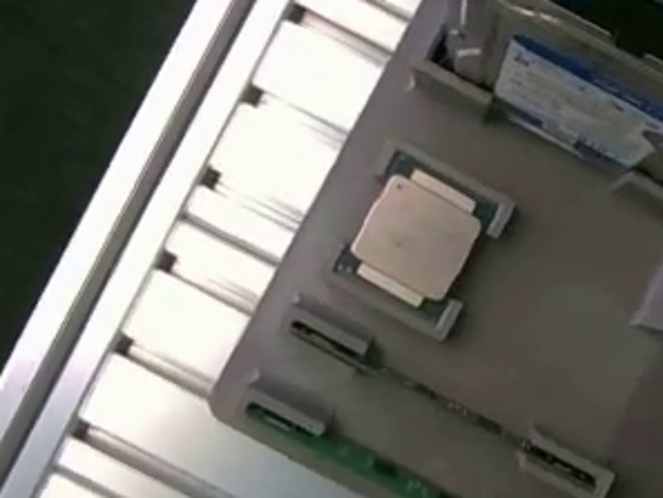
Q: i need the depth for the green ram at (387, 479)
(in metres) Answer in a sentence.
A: It's 0.346 m away.
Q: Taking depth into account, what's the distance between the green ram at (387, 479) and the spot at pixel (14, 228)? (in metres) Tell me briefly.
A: Just about 1.055 m.
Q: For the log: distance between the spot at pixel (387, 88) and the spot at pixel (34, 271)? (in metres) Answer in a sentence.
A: That's roughly 1.010 m.
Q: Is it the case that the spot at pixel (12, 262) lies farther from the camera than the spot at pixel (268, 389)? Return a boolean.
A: true
